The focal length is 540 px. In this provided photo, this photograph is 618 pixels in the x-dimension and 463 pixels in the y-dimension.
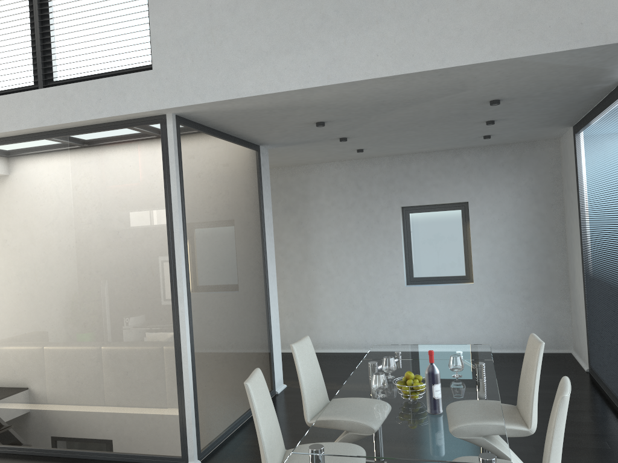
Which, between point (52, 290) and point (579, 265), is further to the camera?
point (579, 265)

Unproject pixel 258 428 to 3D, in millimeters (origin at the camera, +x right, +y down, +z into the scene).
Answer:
(-259, 1013, 2751)

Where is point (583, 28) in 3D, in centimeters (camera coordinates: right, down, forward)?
(161, -119, 313)

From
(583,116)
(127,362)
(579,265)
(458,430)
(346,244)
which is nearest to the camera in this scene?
(458,430)

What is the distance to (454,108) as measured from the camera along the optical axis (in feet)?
15.0

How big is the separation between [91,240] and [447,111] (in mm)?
3181

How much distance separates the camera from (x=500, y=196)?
6.95m

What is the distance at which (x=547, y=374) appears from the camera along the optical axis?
5.89 metres

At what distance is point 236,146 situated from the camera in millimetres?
5228

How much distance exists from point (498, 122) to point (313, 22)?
2.55 metres

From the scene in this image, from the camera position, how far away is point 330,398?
18.1ft

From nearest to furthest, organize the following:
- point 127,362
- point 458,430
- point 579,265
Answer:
point 458,430 < point 127,362 < point 579,265

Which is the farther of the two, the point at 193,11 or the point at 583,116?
the point at 583,116

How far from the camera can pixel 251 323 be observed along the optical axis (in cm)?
531

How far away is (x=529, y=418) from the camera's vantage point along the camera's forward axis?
3.22m

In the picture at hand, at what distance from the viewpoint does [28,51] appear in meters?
4.47

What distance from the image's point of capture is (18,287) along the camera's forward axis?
4529 millimetres

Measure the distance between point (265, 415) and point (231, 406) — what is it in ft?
6.73

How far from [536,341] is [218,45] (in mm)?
2920

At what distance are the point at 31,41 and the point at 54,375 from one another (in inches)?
110

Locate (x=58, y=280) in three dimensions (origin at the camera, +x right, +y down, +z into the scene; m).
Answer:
(-2.06, 0.41, 4.41)

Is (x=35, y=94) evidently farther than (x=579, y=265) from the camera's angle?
No

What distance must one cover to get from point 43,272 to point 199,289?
1338 mm
